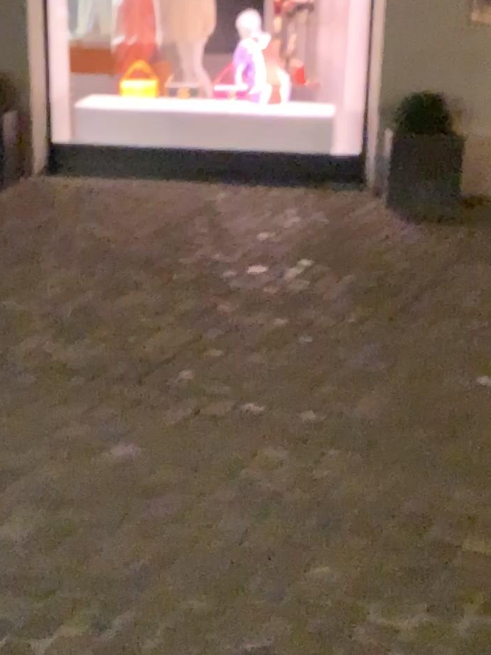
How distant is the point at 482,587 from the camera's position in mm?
2723

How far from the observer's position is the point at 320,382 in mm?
4206

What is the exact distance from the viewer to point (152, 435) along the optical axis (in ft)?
12.0

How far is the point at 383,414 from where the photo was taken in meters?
3.90

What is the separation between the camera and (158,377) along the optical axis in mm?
4222

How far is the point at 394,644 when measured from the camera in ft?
8.04

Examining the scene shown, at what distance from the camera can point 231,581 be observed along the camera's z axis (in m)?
2.71
